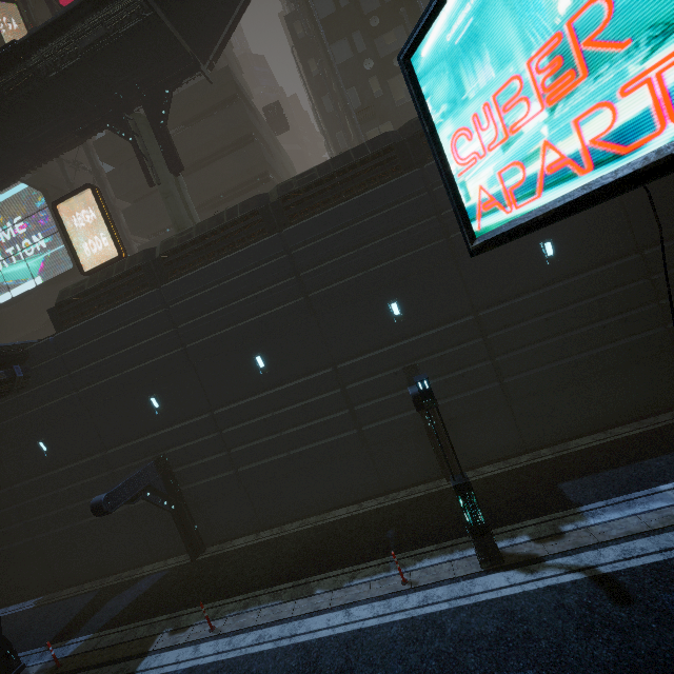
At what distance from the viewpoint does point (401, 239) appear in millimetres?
13102

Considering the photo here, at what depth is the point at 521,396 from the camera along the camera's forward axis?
13.2 m

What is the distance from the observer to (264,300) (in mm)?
14125

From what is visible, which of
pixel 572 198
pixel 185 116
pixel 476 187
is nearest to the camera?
pixel 572 198

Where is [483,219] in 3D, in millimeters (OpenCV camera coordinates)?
(995, -796, 2283)

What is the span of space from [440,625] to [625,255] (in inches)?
535

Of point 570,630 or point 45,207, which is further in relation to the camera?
point 45,207

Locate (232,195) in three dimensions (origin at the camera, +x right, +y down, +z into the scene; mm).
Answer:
(-8104, -10954, 26062)

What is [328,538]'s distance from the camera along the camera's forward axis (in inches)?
513

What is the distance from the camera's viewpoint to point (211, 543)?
52.8 feet

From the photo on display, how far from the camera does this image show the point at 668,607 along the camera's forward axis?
6.72 meters

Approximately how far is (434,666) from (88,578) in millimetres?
18567

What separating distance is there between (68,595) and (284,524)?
11696 mm

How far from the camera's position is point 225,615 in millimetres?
11211

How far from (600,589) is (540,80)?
10.3 meters

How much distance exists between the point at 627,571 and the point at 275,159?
102ft

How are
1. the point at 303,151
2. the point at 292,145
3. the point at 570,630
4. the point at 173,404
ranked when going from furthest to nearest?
the point at 303,151
the point at 292,145
the point at 173,404
the point at 570,630

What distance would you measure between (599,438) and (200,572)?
16747 mm

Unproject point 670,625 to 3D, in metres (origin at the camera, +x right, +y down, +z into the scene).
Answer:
(6.36, 5.50, 6.43)

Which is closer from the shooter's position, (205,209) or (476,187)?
(476,187)

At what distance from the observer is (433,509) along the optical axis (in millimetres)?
12328

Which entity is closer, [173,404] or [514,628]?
[514,628]

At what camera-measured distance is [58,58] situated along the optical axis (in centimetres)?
1525
